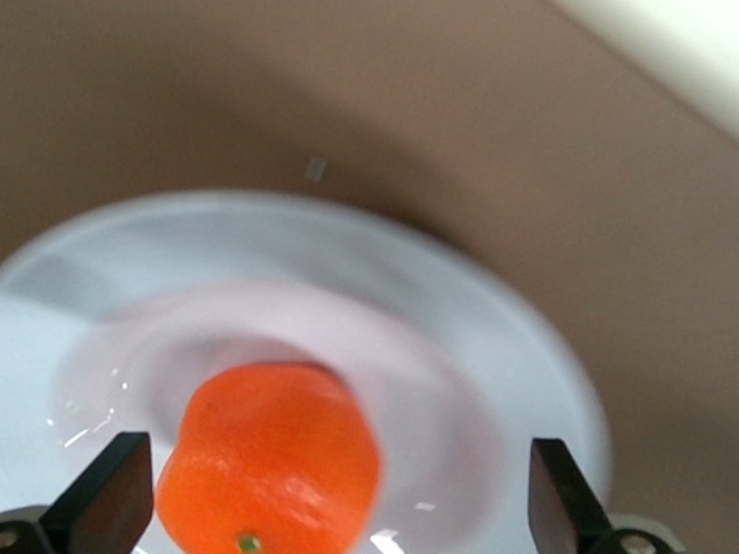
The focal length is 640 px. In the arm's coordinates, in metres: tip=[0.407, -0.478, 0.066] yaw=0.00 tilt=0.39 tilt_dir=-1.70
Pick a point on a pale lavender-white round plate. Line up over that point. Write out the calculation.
Pale lavender-white round plate: at (510, 339)
Where the gripper would land: (359, 339)
Gap right in the picture ≈ 0.048 m
Gap up in the picture ≈ 0.009 m
Picture right, in the arm's axes = (cos(yaw), sin(yaw)) = (cos(0.00), sin(0.00)) = (1.000, 0.000)
Picture up, in the arm's axes = (-sin(yaw), cos(yaw)) = (0.000, 1.000)
Move = gap right · picture right + gap up · picture up = 0.048 · (1.000, 0.000) + 0.009 · (0.000, 1.000) = (0.048, 0.009) m
Goal = tip + move = (0.407, -0.478) + (0.048, 0.009) = (0.455, -0.469) m
Distance to move = √(0.048² + 0.009²) = 0.049 m
Lined up already (within 0.02 m)? 0.049 ≥ 0.02, so no
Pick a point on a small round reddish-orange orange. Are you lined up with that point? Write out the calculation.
Small round reddish-orange orange: at (268, 470)
Where the gripper would land: (359, 339)
Gap right in the picture ≈ -0.025 m
Gap up in the picture ≈ -0.021 m
Picture right, in the arm's axes = (cos(yaw), sin(yaw)) = (cos(0.00), sin(0.00)) = (1.000, 0.000)
Picture up, in the arm's axes = (-sin(yaw), cos(yaw)) = (0.000, 1.000)
Move = gap right · picture right + gap up · picture up = -0.025 · (1.000, 0.000) + (-0.021) · (0.000, 1.000) = (-0.025, -0.021) m
Goal = tip + move = (0.407, -0.478) + (-0.025, -0.021) = (0.382, -0.499) m
Distance to move = √((-0.025)² + (-0.021)²) = 0.033 m
Lined up (within 0.02 m)? 0.033 ≥ 0.02, so no
